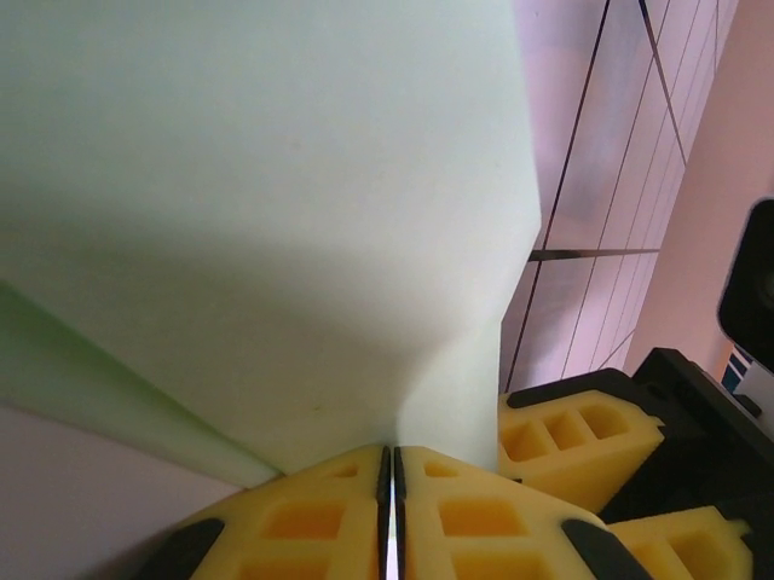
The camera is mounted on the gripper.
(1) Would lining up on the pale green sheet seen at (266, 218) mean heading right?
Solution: Nope.
